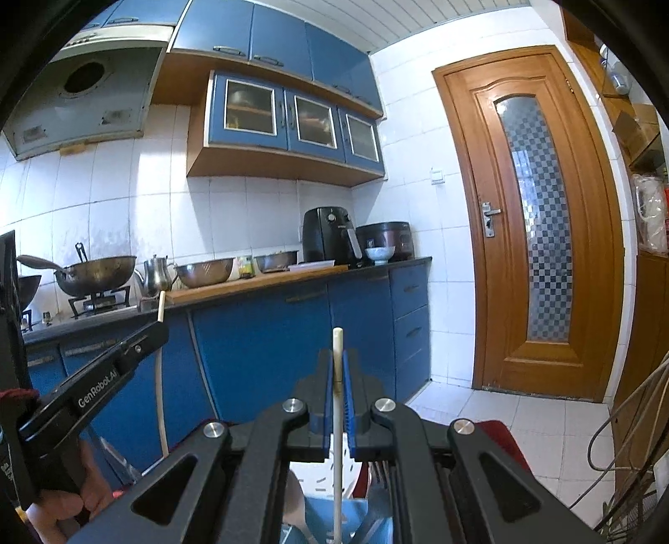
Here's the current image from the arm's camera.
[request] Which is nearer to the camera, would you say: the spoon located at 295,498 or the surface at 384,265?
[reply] The spoon located at 295,498.
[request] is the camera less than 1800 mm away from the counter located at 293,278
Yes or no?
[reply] Yes.
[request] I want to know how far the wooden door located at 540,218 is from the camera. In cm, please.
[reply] 92.5 cm.
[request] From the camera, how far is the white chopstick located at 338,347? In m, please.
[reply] 0.120 m.
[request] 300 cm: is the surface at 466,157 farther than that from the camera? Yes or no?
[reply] No.
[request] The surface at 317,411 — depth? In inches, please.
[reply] 3.0 in.
